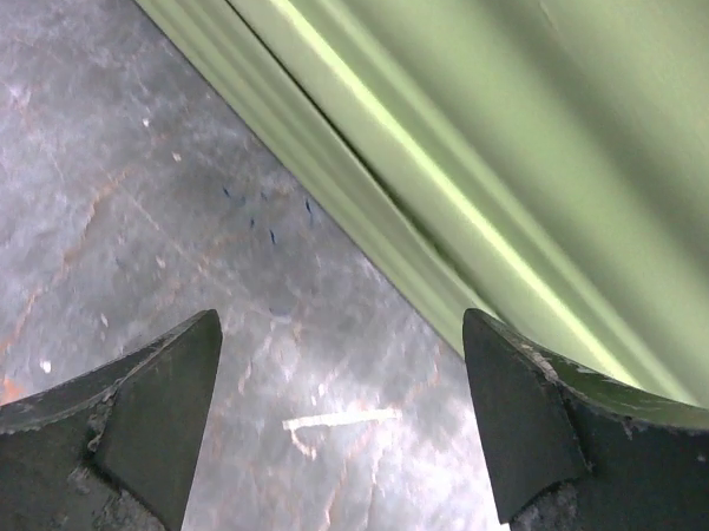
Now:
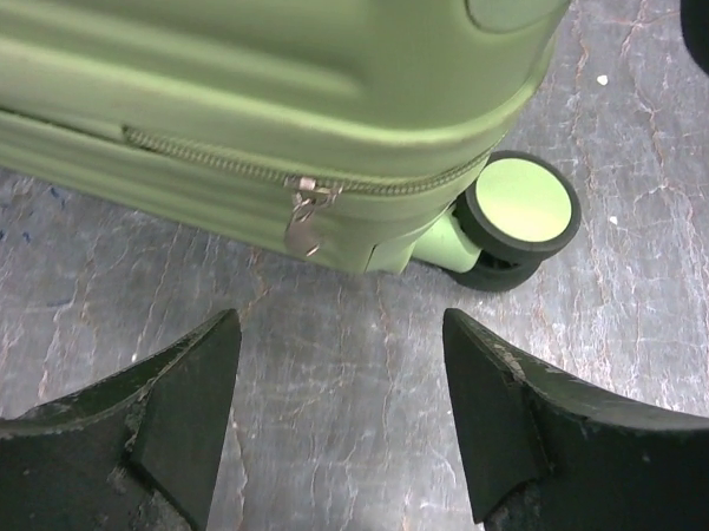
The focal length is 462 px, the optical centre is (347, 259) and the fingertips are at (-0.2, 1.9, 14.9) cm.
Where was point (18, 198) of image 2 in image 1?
[276, 195]
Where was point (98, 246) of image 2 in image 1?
[327, 277]
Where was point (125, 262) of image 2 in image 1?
[343, 303]
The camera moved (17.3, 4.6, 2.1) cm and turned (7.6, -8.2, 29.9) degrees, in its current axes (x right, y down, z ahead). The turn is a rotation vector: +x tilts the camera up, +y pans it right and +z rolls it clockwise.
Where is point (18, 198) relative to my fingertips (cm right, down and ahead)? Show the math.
Same point in image 1: (276, 195)
Lens distortion: small
Corrected for the turn = (276, 195) rotated by (-7.6, 8.2, -29.9) degrees = (334, 281)
Shift in x = 334 − 18 = 316 px
Pixels from centre = 334 − 347 = -13 px
Depth = (focal length × move right − pixels from centre × move ahead) ÷ shift = (462 × 17.3 − (-13) × 2.1) ÷ 316 = (7992.6 − (-27.3)) ÷ 316 = 8019.9 ÷ 316 = 25.4 cm
Right of the camera ≈ -18.4 cm
Down from the camera ≈ -3.4 cm
From the fingertips = (right, down, depth) − fingertips = (-18.4, -3.4, 25.4) − (-0.2, 1.9, 14.9) = (-18.2, -5.3, 10.5) cm
Between the fingers? no
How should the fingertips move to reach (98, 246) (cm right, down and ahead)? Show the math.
Same point in image 1: (327, 277)
Lens distortion: small
Corrected for the turn = (327, 277) rotated by (-7.6, 8.2, -29.9) degrees = (418, 327)
Shift in x = 418 − 98 = 320 px
Pixels from centre = 418 − 347 = 71 px
Depth = (focal length × move right − pixels from centre × move ahead) ÷ shift = (462 × 17.3 − 71 × 2.1) ÷ 320 = (7992.6 − 149.1) ÷ 320 = 7843.5 ÷ 320 = 24.5 cm
Right of the camera = (x − centre x) × depth ÷ focal length = (98 − 347) × 24.5 ÷ 462 = -13.2 cm
Down from the camera = (y − centre y) × depth ÷ focal length = (246 − 259) × 24.5 ÷ 462 = -0.7 cm
From the fingertips = (right, down, depth) − fingertips = (-13.2, -0.7, 24.5) − (-0.2, 1.9, 14.9) = (-13.0, -2.6, 9.6) cm
Between the fingers? no
